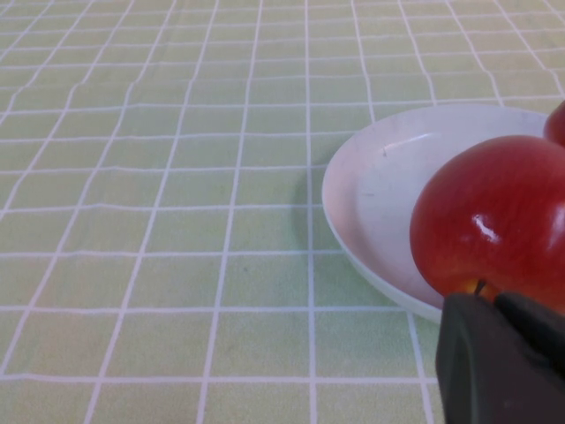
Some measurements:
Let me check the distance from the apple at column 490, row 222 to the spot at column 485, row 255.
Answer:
1.4 cm
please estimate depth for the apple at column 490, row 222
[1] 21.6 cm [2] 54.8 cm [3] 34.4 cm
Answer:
1
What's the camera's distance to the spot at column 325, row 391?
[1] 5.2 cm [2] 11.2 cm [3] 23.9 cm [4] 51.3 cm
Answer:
3
